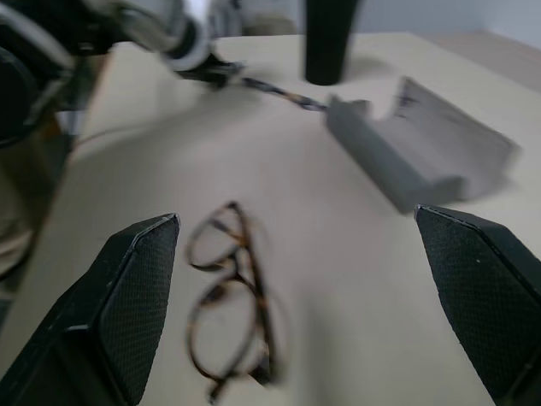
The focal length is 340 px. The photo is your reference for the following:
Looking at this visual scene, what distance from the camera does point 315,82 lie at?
49.3 centimetres

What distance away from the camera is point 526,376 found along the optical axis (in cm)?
6.1

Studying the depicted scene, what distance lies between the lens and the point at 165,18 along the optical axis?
0.312 meters

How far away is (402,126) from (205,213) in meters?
0.263

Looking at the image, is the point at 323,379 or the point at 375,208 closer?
the point at 323,379

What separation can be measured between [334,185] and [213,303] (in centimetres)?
15.9

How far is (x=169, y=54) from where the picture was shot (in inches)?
14.26

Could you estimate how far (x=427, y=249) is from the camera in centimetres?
9.8

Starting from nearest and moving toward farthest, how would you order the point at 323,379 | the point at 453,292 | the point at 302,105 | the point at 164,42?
the point at 453,292 < the point at 323,379 < the point at 164,42 < the point at 302,105

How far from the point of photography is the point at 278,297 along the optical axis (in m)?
0.219

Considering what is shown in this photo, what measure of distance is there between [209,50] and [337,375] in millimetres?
359

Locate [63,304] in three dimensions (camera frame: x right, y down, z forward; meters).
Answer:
(-0.037, 0.018, 0.059)

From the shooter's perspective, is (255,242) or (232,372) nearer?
(232,372)

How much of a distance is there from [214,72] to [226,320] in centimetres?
32.9

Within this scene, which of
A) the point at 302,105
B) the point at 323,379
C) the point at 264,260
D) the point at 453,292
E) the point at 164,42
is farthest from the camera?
the point at 302,105

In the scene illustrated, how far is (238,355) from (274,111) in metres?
0.312

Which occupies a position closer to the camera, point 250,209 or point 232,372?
point 232,372

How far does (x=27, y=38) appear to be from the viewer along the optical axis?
0.240m

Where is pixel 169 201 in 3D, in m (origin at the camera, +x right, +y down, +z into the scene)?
(-0.087, -0.001, 0.290)

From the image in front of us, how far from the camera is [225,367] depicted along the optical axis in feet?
0.604

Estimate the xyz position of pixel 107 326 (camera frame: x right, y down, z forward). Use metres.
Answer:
(-0.028, 0.022, 0.058)

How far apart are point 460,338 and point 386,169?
24.3 centimetres

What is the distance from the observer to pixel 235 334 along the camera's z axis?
19.9cm
